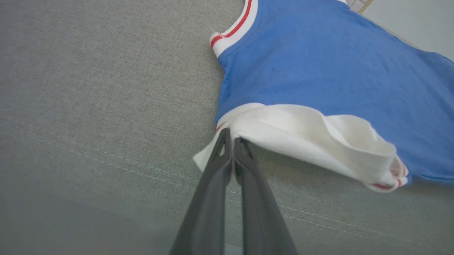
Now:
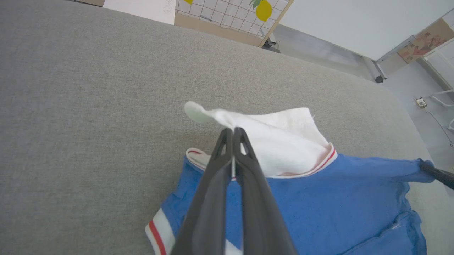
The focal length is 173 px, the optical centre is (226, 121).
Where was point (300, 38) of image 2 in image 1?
hidden
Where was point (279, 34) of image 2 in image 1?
hidden
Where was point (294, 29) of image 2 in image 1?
hidden
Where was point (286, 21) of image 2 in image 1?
hidden
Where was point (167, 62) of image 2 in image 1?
out of view
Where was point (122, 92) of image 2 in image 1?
out of view
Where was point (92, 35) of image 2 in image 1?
out of view
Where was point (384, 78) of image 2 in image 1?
out of view
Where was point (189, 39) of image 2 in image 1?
out of view
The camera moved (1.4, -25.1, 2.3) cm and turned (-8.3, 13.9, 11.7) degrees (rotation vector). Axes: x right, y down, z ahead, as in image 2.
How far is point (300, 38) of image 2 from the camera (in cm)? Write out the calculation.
In image 1: hidden, so can't triangulate
Estimated depth: about 116.0 cm
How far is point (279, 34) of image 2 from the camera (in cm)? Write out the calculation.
In image 1: hidden, so can't triangulate
Estimated depth: about 108.5 cm
